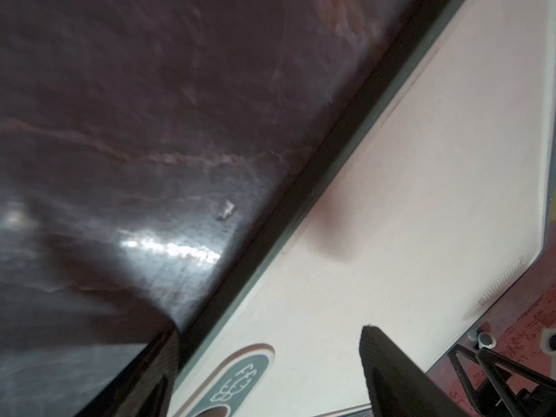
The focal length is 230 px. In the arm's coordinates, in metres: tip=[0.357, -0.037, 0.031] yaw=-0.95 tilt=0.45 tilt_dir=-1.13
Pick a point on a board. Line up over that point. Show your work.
Board: at (408, 217)
Going straight down, the gripper lands at: (258, 311)
Offset right in the image ≈ 0.081 m
Offset up in the image ≈ 0.027 m
Image right, in the arm's axes = (cos(yaw), sin(yaw)) = (cos(-0.95), sin(-0.95)) = (0.582, -0.813)
Image up, in the arm's axes = (-sin(yaw), cos(yaw)) = (0.813, 0.582)
Move = offset right * image right + offset up * image up = 0.081 * (0.582, -0.813) + 0.027 * (0.813, 0.582) = (0.069, -0.050) m
New position = tip + move = (0.357, -0.037) + (0.069, -0.050) = (0.426, -0.087) m
Distance to move = sqrt(0.069^2 + (-0.050)^2) = 0.085 m
Lined up to begin with (within 0.02 m)? 0.085 >= 0.02, so no
